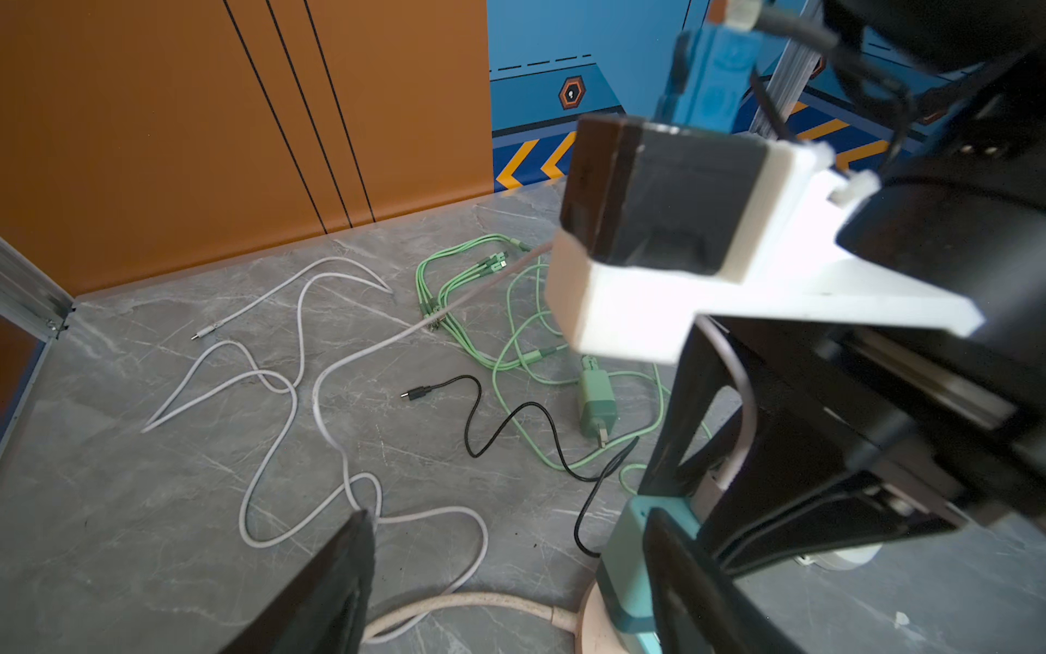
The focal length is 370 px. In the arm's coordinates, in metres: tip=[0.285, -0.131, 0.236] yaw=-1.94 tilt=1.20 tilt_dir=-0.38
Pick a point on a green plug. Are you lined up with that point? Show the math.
Green plug: pixel (597, 403)
Spot straight below the gripper: (508, 619)
Gap right in the picture ~ 0.076 m
Gap up in the picture ~ 0.137 m
Picture right, in the arm's axes = (cos(yaw), sin(yaw)) = (cos(-1.94), sin(-1.94)) = (-0.361, -0.933)
Picture up, in the arm's axes = (-sin(yaw), cos(yaw)) = (0.933, -0.361)
Move = gap right * picture right + gap up * picture up = 0.076 * (-0.361, -0.933) + 0.137 * (0.933, -0.361) = (0.100, -0.120) m
Goal = tip + move = (0.285, -0.131) + (0.100, -0.120) = (0.385, -0.251) m
Length of the move = sqrt(0.100**2 + (-0.120)**2) = 0.156 m
Lined up (within 0.02 m)? 0.156 >= 0.02, so no
